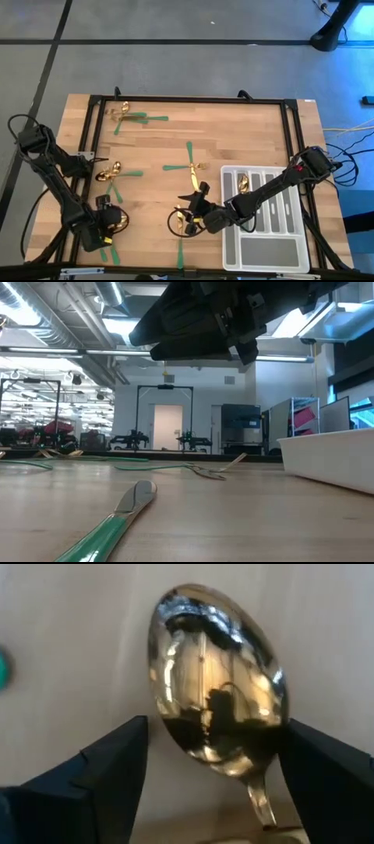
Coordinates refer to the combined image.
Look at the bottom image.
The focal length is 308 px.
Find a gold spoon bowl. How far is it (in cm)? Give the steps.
Pixel: (215, 704)
Edges: (170, 590), (265, 780)
Apparent size = sqrt((265 - 170)^2 + (780 - 590)^2) = 212 px
True size ≈ 7.1 cm
Distance = focal length * true size / apparent size = 308 * 7.1 / 212 = 10.3 cm
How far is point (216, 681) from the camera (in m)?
0.093
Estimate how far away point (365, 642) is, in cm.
11.2
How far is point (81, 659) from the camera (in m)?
0.112
